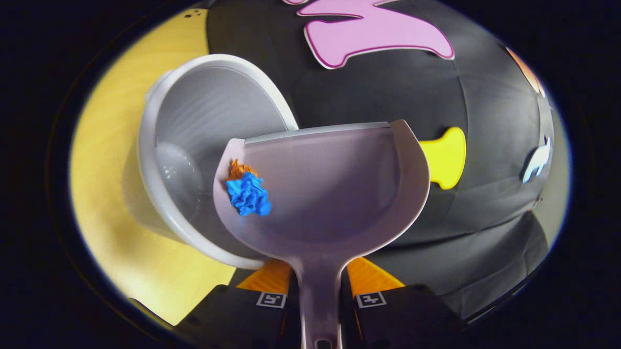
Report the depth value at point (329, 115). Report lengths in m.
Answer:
0.313 m.
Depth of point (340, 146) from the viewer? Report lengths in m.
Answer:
0.170 m.
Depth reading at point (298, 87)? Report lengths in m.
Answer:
0.298 m.
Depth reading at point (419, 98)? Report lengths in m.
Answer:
0.238 m.
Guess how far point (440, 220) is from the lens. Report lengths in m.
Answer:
0.363 m.
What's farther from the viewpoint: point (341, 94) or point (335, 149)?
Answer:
Point (341, 94).
